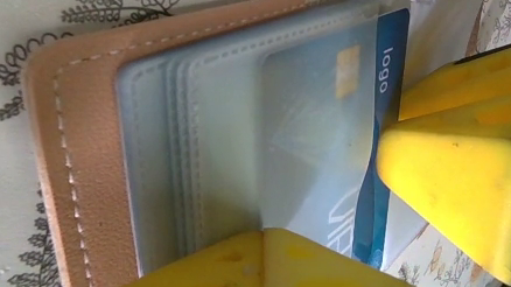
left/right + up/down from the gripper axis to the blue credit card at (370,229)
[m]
Right 0.032 meters, down 0.024 meters.
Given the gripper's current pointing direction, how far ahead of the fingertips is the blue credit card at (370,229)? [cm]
3.3 centimeters.
